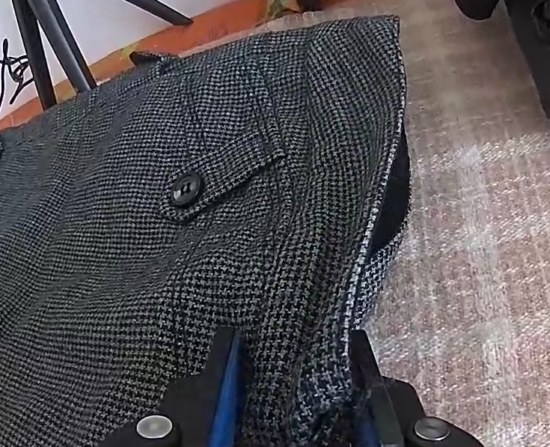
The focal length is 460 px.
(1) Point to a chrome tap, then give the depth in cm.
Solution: No chrome tap in view
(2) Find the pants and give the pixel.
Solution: (x=131, y=240)
